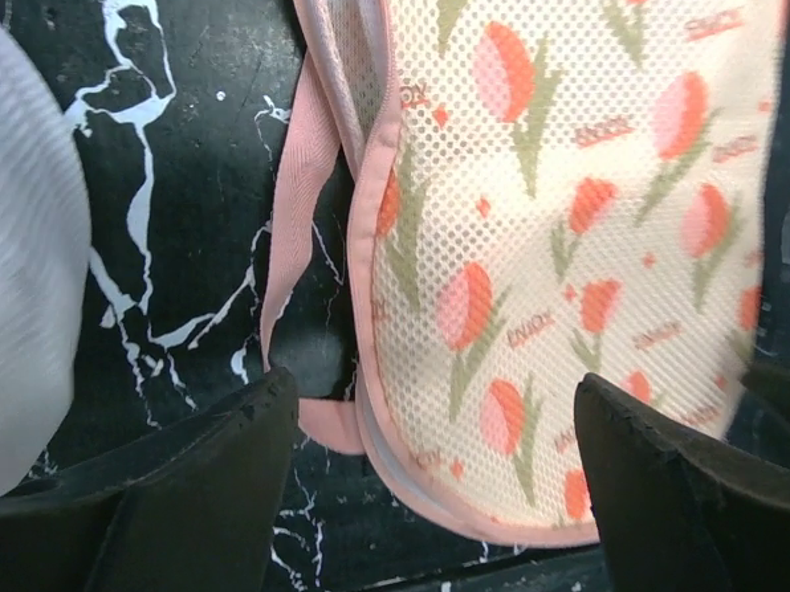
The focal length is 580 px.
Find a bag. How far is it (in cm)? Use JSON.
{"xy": [549, 117], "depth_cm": 19.1}
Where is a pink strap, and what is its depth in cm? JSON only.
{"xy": [310, 150], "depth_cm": 19.5}
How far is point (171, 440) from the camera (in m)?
0.096
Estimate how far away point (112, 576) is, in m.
0.067
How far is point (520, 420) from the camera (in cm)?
22.2
